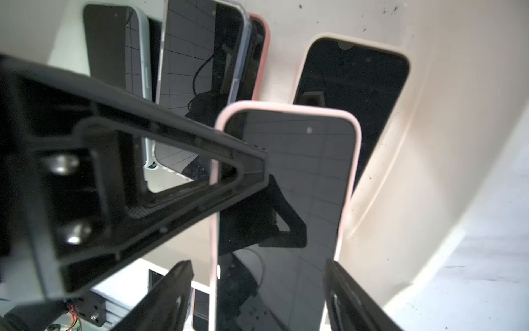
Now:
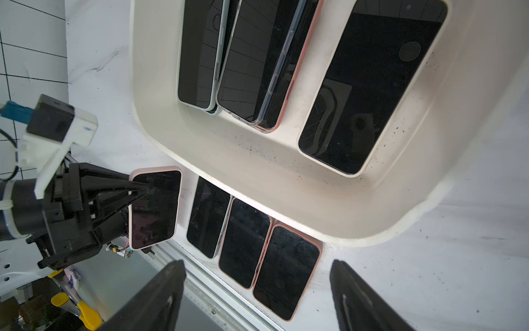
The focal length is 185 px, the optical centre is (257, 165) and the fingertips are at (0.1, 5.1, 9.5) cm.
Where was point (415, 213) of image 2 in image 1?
[405, 300]
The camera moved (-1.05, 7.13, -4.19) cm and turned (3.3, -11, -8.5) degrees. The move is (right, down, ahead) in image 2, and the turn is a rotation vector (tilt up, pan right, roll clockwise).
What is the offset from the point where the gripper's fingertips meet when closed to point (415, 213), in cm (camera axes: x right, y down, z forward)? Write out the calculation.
Match in image 1: (405, 300)
Lens distortion: small
With the camera's turn undone = (405, 300) rotated by (-3.3, 11, 8.5) degrees = (455, 376)
Disparity in y = 376 - 213 = 163 px
Pixels from centre = 376 - 165 = 211 px
Depth = (focal length · move down - pixels from centre · move ahead) / disparity = (185 · 7.13 - 211 · (-4.19)) / 163 = (1319.05 - (-884.09)) / 163 = 2203.14 / 163 = 13.5 cm
Right of the camera ≈ 11.6 cm
Down from the camera ≈ 3.3 cm
From the fingertips = (right, down, depth) - fingertips = (11.6, 3.3, 13.5) - (0.1, 5.1, 9.5) = (11.5, -1.8, 4.0) cm
Between the fingers? no
